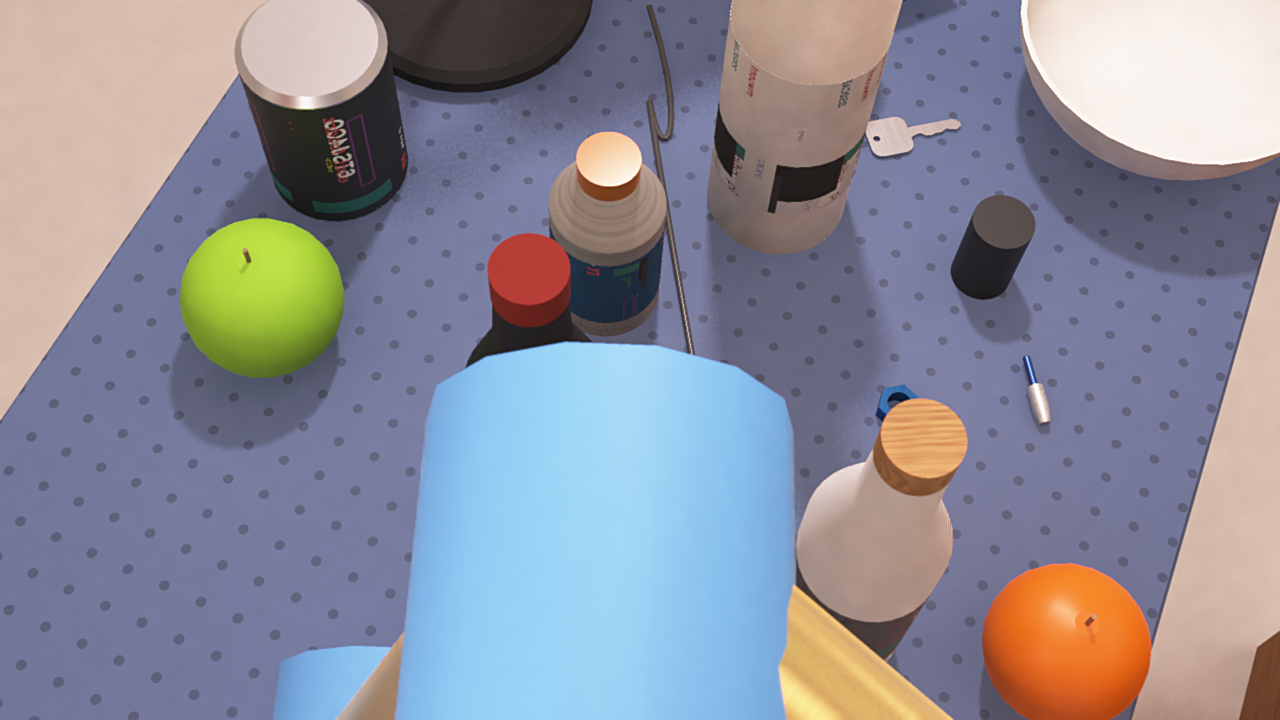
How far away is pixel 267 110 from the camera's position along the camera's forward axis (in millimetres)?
751

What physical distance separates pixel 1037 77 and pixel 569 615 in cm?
58.5

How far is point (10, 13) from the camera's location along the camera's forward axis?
2.042 metres

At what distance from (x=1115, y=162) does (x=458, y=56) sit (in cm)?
36.2

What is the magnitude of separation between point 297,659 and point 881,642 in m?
0.242

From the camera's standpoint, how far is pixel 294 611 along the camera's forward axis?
0.738m

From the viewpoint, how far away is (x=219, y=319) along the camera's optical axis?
2.417ft

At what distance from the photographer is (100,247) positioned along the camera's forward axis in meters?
1.887

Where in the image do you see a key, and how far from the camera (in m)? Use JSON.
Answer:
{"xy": [901, 135], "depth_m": 0.870}

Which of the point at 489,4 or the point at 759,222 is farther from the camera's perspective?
the point at 489,4

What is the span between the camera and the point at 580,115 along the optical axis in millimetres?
873

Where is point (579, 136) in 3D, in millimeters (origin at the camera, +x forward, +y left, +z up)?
(866, 34, 125)

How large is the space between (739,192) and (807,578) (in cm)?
24.5

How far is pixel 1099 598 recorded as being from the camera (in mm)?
684

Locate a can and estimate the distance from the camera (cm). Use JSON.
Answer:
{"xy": [324, 105], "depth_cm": 74.1}

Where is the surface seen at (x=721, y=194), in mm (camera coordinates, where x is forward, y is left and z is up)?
(818, -43, 87)

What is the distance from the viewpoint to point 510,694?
12.57 inches

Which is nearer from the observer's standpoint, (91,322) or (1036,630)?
(1036,630)

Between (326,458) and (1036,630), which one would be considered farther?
(326,458)
